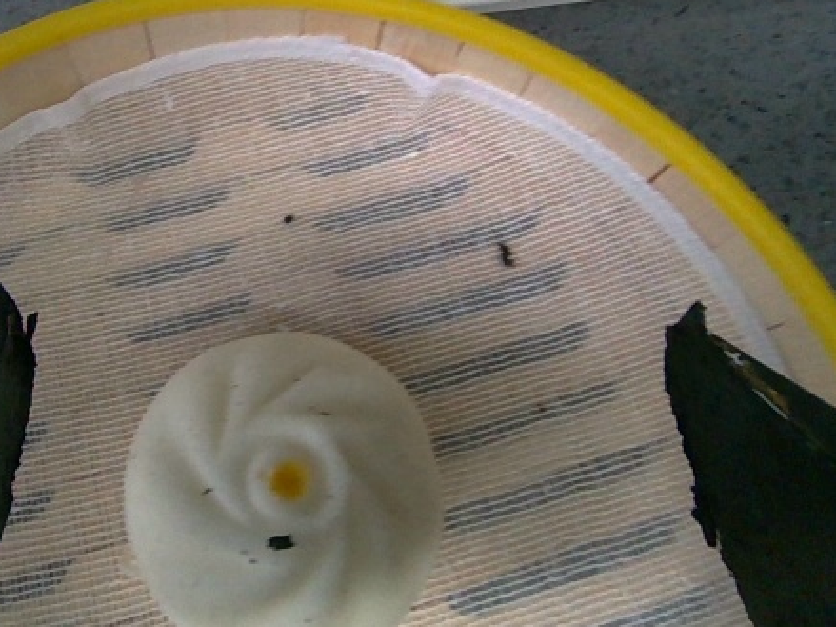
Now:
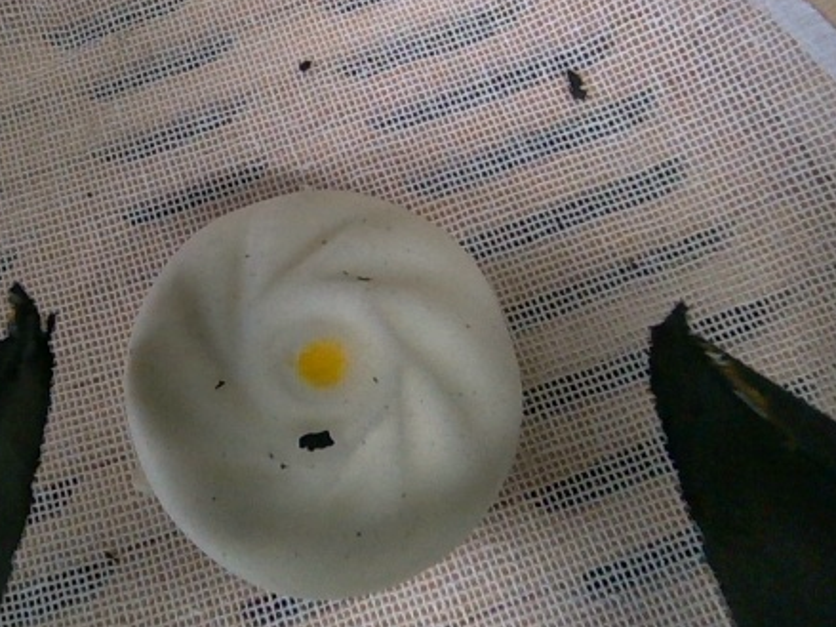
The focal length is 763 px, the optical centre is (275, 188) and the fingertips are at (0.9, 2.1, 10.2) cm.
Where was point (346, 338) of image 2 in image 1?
[309, 461]
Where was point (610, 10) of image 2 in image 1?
[536, 196]
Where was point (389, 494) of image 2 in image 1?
[334, 589]
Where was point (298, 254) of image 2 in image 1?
[275, 389]
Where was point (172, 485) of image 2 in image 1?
[160, 571]
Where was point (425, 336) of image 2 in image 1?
[370, 463]
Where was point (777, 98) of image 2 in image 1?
[658, 282]
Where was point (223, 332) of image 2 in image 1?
[212, 449]
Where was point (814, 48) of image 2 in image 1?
[684, 248]
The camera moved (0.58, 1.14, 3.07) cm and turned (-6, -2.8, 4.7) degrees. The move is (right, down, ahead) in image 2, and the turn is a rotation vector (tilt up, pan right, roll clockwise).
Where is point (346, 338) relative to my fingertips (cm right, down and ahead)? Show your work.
Match in image 1: (309, 461)
Lens distortion: small
Without the rotation = (309, 461) rotated by (6, 2.8, -4.7) degrees = (363, 370)
Parallax in y = 370 - 338 = 32 px
Pixels from centre = 370 - 188 = 182 px
Depth = (focal length · move down - pixels from centre · move ahead) / parallax = (763 · 1.14 - 182 · 3.07) / 32 = (869.82 - 558.74) / 32 = 311.08 / 32 = 9.7 cm
Right of the camera = (x - centre x) · depth / focal length = (346 - 275) · 9.7 / 763 = 0.9 cm
Down from the camera = (y - centre y) · depth / focal length = (338 - 188) · 9.7 / 763 = 1.9 cm
From the fingertips = (right, down, depth) - fingertips = (0.9, 1.9, 9.7) - (0.9, 2.1, 10.2) = (0.0, -0.2, -0.5) cm
Between the fingers? yes
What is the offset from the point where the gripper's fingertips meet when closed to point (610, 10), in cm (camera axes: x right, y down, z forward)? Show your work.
Match in image 1: (536, 196)
Lens distortion: small
Without the rotation = (536, 196) rotated by (6, 2.8, -4.7) degrees = (577, 92)
Parallax in y = 92 - 10 = 82 px
Pixels from centre = 92 - 188 = -96 px
Depth = (focal length · move down - pixels from centre · move ahead) / parallax = (763 · 1.14 - (-96) · 3.07) / 82 = (869.82 - (-294.72)) / 82 = 1164.54 / 82 = 14.2 cm
Right of the camera = (x - centre x) · depth / focal length = (610 - 275) · 14.2 / 763 = 6.2 cm
Down from the camera = (y - centre y) · depth / focal length = (10 - 188) · 14.2 / 763 = -3.3 cm
From the fingertips = (right, down, depth) - fingertips = (6.2, -3.3, 14.2) - (0.9, 2.1, 10.2) = (5.3, -5.4, 4.0) cm
Between the fingers? no
